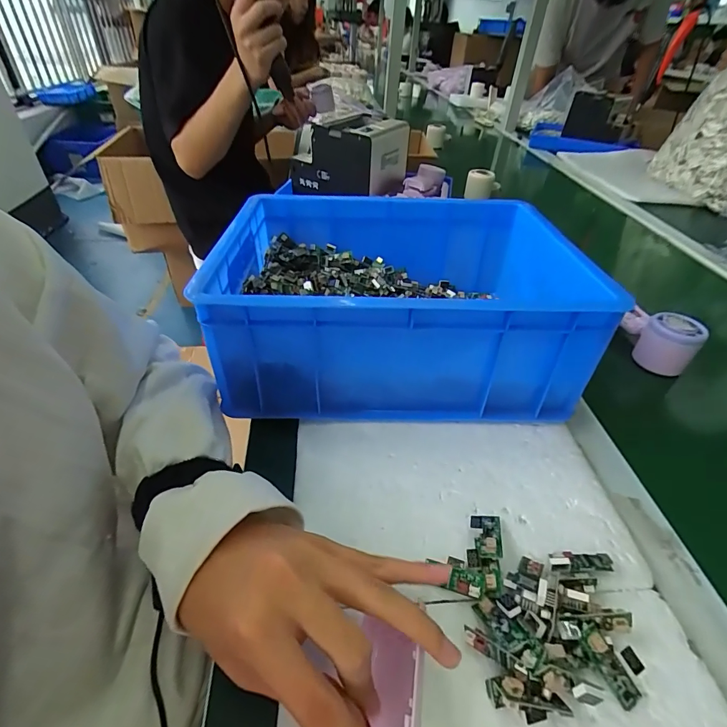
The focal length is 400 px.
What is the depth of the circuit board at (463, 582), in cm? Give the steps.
Edge pixels: (449, 577), (484, 588)
Real size ~ 2.4 cm
Apparent size = sqrt((484 - 449)**2 + (588 - 577)**2) = 37 px
Distance = focal length * real size / apparent size = 400 * 2.4 / 37 = 25.9 cm
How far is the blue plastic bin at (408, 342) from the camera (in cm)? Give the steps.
Edge pixels: (185, 294), (632, 300)
Real size ~ 47.0 cm
Apparent size = sqrt((632 - 185)**2 + (300 - 294)**2) = 447 px
Distance = focal length * real size / apparent size = 400 * 47.0 / 447 = 42.1 cm
